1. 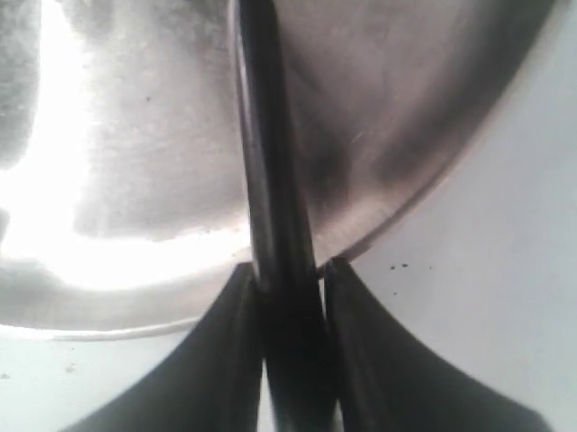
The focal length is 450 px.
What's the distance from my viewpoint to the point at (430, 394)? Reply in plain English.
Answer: The image puts the point at (430, 394) at a depth of 62 millimetres.
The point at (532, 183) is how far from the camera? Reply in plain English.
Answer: Seen from the camera, the point at (532, 183) lies at a depth of 140 millimetres.
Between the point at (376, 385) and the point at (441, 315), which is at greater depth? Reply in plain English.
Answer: Between the point at (376, 385) and the point at (441, 315), the more distant from the lens is the point at (441, 315).
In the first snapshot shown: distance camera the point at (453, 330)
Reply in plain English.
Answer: Along the camera's viewing axis, the point at (453, 330) is 152 millimetres out.
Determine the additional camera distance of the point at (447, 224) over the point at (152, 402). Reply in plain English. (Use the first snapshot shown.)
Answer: With the point at (152, 402) set to zero depth, the point at (447, 224) sits at 81 millimetres.
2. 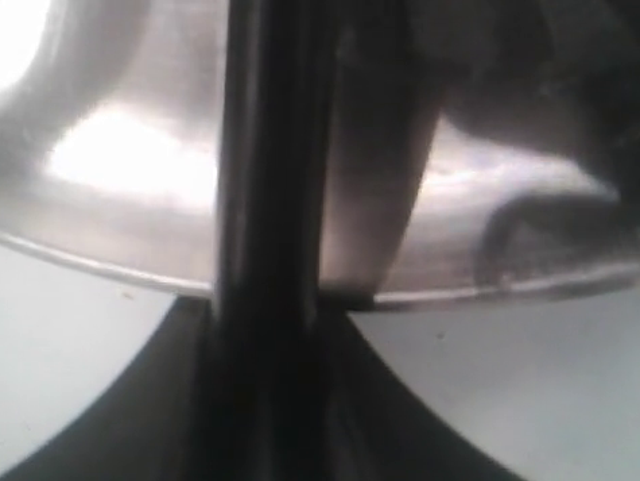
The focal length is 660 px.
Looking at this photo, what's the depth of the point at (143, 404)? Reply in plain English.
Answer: In this image, the depth of the point at (143, 404) is roughly 74 millimetres.
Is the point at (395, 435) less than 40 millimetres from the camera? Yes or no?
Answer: No.
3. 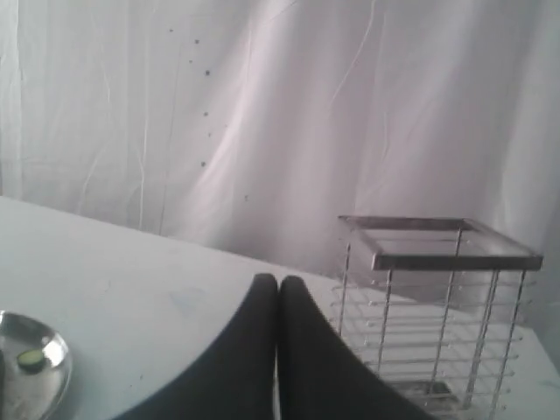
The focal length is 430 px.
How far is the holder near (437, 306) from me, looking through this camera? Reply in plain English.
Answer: From the look of it, the holder near (437, 306) is 753 millimetres from the camera.
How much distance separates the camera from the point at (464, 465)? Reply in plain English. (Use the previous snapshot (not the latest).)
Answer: The camera sees the point at (464, 465) at a depth of 67 millimetres.
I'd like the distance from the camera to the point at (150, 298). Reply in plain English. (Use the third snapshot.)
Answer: Along the camera's viewing axis, the point at (150, 298) is 658 millimetres out.
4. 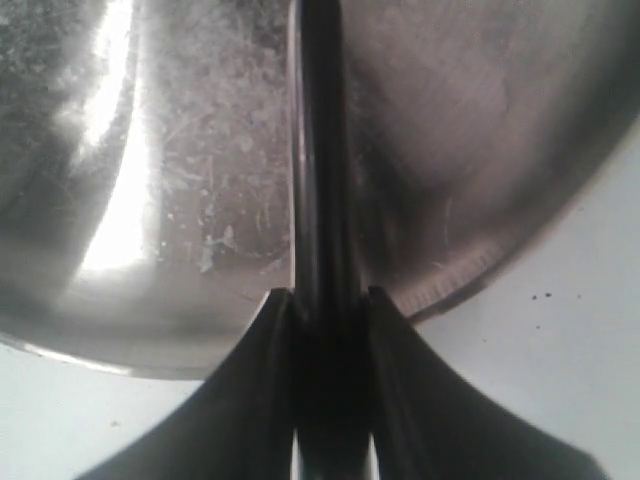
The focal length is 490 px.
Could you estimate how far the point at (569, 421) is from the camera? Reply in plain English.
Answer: Relative to the camera, the point at (569, 421) sits at a depth of 147 millimetres.
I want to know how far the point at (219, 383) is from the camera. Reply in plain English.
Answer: The z-distance from the camera to the point at (219, 383) is 75 millimetres.
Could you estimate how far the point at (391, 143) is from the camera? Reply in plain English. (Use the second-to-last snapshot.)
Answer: The point at (391, 143) sits 732 millimetres from the camera.
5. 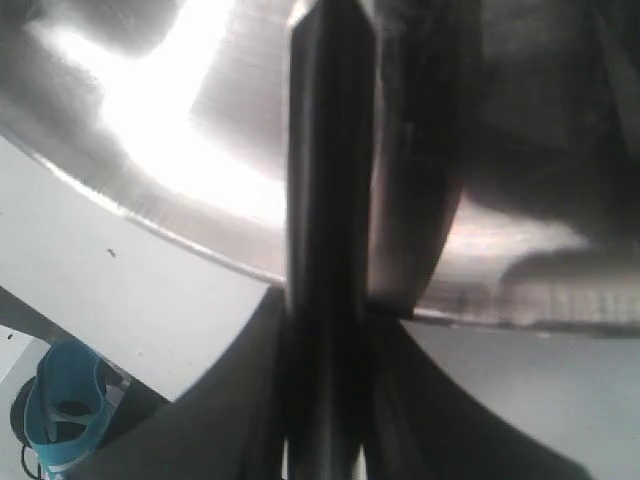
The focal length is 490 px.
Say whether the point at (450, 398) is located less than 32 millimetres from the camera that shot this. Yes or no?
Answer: No.
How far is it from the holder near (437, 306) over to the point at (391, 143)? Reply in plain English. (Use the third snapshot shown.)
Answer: Taking depth into account, the holder near (437, 306) and the point at (391, 143) are 295 millimetres apart.
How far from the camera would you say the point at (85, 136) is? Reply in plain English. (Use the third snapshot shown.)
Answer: Along the camera's viewing axis, the point at (85, 136) is 857 millimetres out.
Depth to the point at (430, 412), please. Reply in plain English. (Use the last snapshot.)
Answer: The depth of the point at (430, 412) is 67 millimetres.
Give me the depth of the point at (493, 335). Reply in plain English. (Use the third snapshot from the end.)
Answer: The point at (493, 335) appears at a camera distance of 672 millimetres.
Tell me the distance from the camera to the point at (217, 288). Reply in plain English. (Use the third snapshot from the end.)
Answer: From where the picture was taken, the point at (217, 288) is about 717 millimetres away.
